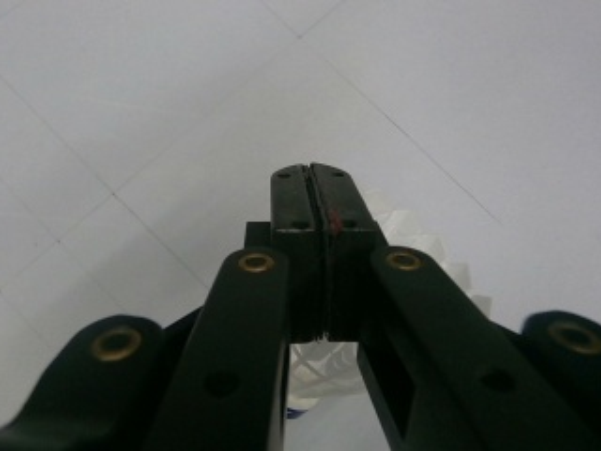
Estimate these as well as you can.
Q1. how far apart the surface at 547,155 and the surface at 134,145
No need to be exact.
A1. About 8 inches.

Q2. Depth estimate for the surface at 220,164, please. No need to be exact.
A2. Looks like 7 inches.

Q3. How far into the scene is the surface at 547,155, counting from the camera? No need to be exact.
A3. The camera is 8 inches from the surface at 547,155.

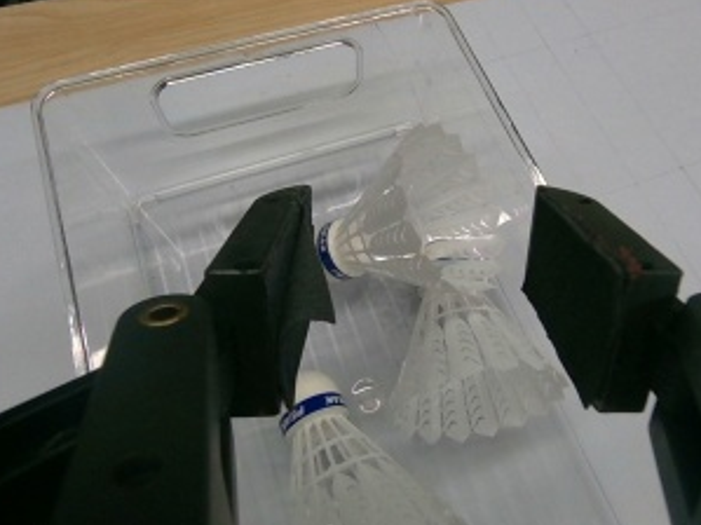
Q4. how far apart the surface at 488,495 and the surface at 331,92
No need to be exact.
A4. About 8 inches.

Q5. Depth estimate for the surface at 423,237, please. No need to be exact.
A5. Looks like 6 inches.

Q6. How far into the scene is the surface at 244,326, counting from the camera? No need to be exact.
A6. The camera is 3 inches from the surface at 244,326.

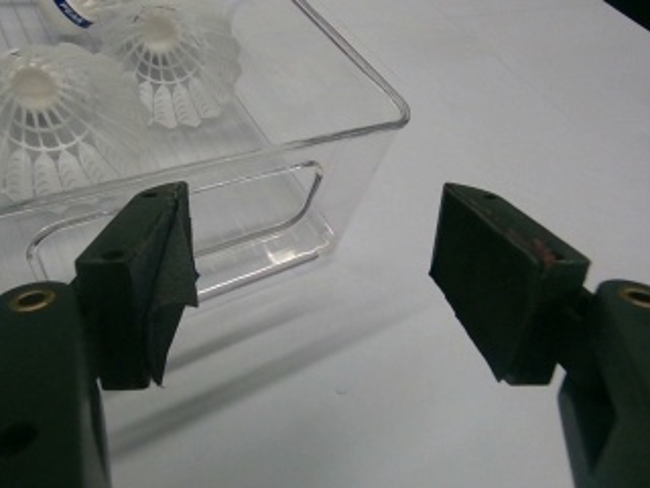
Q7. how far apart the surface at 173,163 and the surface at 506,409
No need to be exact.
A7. About 7 inches.

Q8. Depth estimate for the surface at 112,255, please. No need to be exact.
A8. Looks like 3 inches.

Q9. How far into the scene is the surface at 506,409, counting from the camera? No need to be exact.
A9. The camera is 7 inches from the surface at 506,409.

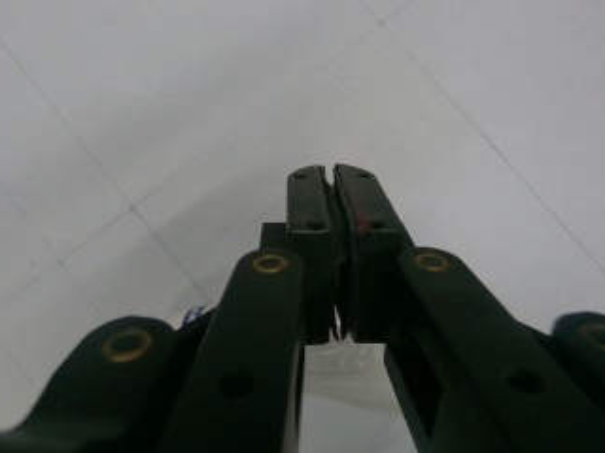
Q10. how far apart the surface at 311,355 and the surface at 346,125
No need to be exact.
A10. About 3 inches.

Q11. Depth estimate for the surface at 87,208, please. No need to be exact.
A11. Looks like 6 inches.

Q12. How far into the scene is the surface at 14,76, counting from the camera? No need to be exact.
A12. The camera is 6 inches from the surface at 14,76.

